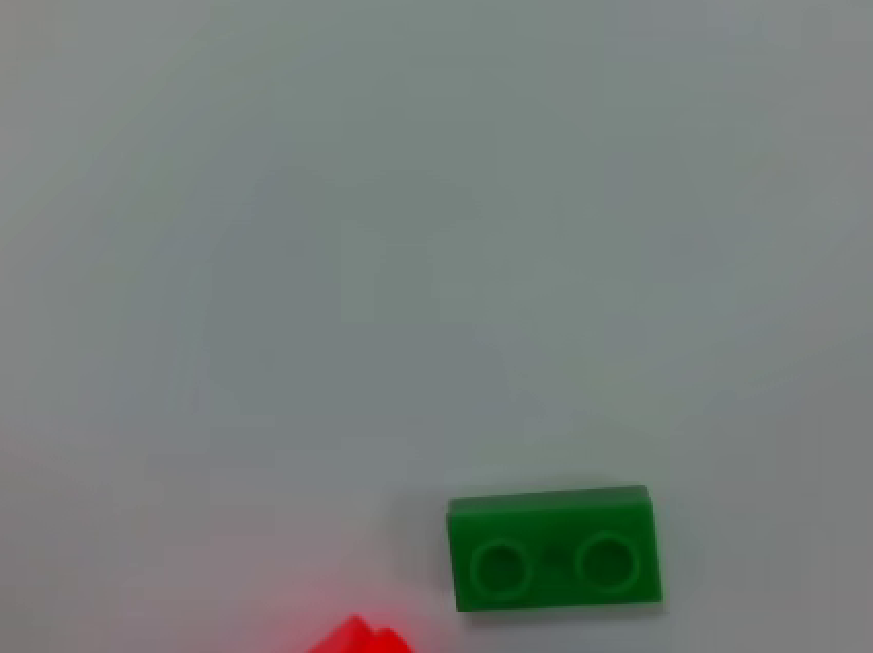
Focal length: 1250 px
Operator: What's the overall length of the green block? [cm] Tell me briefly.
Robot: It comes to about 3.1 centimetres.
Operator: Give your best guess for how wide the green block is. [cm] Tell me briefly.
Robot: Somewhere near 1.6 centimetres.
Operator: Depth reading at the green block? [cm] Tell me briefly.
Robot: 19.0 centimetres from the camera.
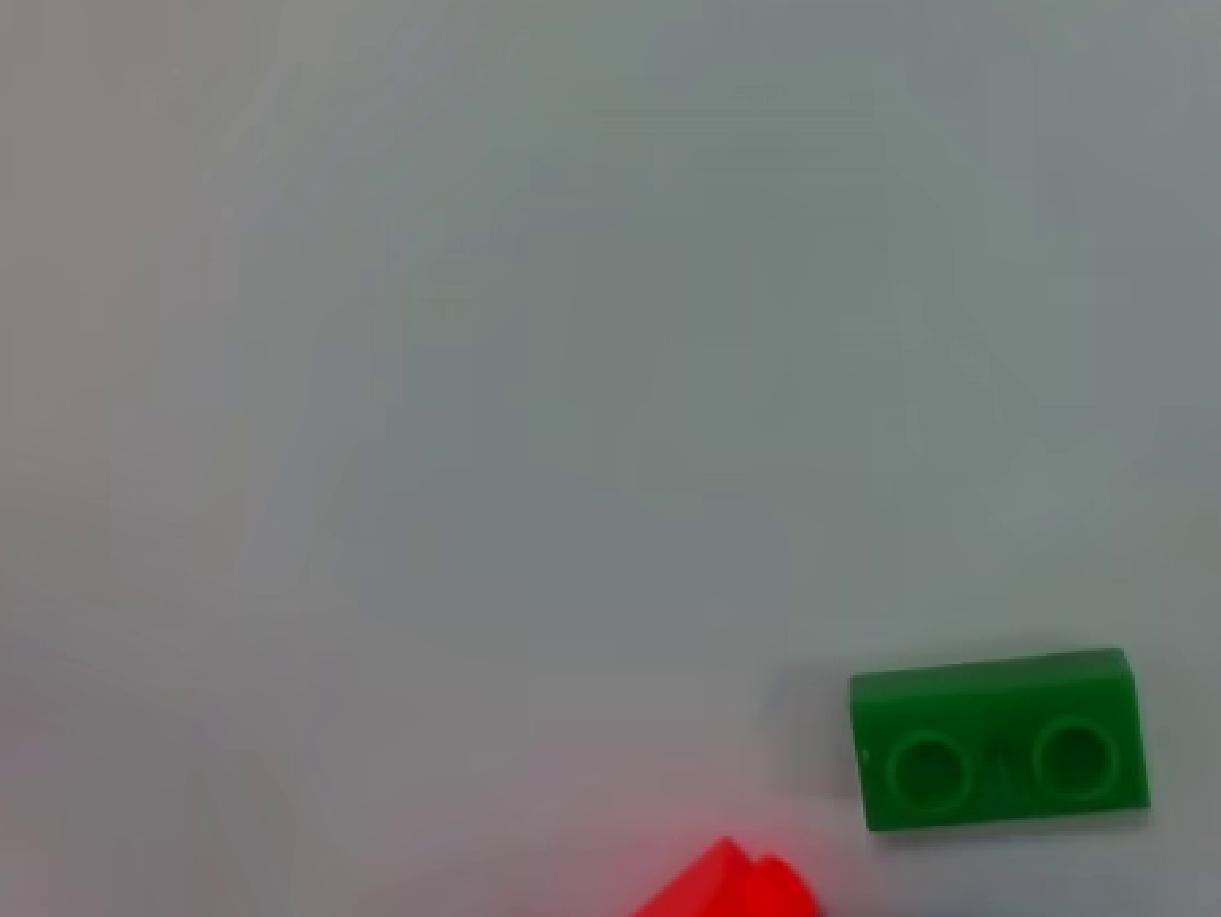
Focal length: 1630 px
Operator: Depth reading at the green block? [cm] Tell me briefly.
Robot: 17.9 centimetres from the camera.
